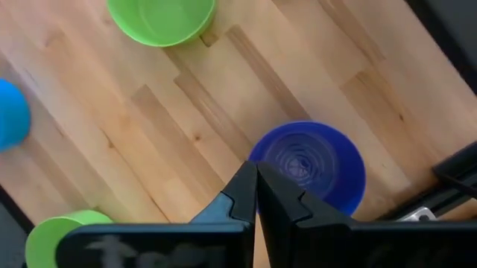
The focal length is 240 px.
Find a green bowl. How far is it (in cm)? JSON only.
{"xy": [161, 22], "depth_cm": 28.4}
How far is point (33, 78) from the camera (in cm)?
32.1
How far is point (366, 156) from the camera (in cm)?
27.1
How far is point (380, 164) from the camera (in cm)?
26.9
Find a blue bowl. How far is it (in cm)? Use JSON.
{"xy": [16, 119], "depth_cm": 30.5}
